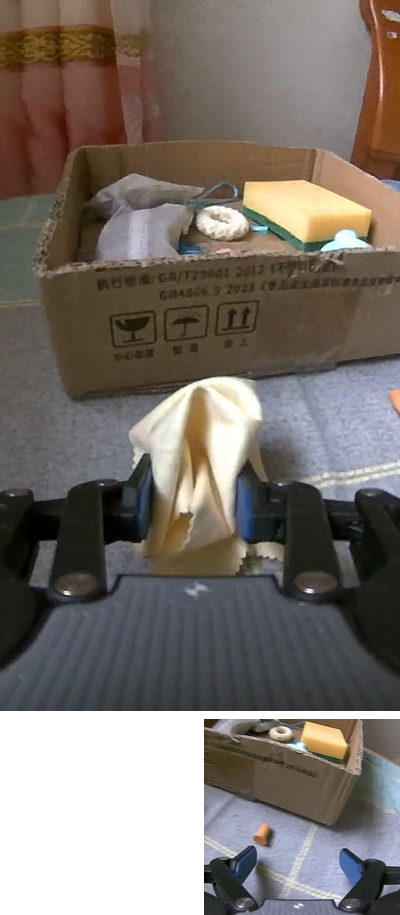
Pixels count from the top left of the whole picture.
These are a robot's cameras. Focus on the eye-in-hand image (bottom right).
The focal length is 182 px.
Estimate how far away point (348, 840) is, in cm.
20.3
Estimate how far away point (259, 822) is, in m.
0.20
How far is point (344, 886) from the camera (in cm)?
16.1
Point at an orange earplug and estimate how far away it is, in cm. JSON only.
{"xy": [262, 834], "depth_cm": 17.4}
